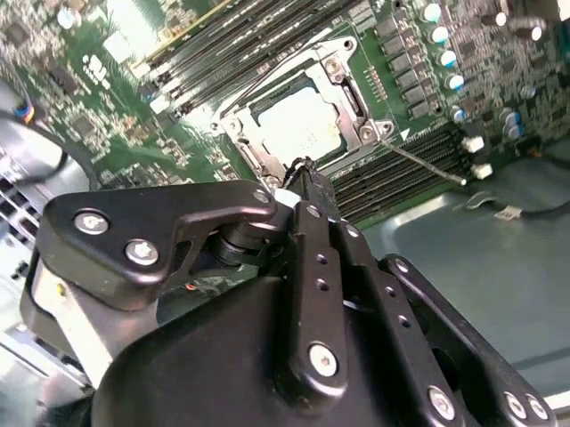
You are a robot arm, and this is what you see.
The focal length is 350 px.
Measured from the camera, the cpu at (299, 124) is 0.217 m away.
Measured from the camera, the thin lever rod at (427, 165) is 0.233 m away.
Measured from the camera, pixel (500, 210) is 0.210 m away.
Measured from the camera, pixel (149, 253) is 0.074 m away.
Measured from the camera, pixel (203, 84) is 0.211 m away.
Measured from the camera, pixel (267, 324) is 0.077 m away.
